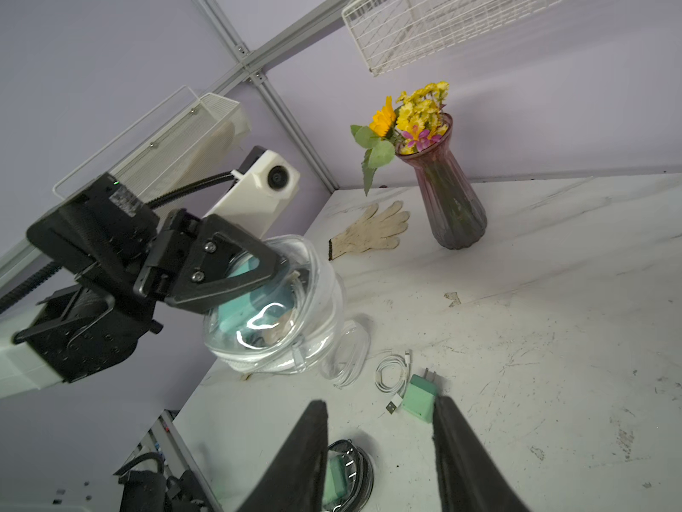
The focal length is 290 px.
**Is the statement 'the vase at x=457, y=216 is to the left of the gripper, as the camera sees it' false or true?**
false

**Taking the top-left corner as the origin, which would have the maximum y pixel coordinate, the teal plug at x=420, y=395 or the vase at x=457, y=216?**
the teal plug

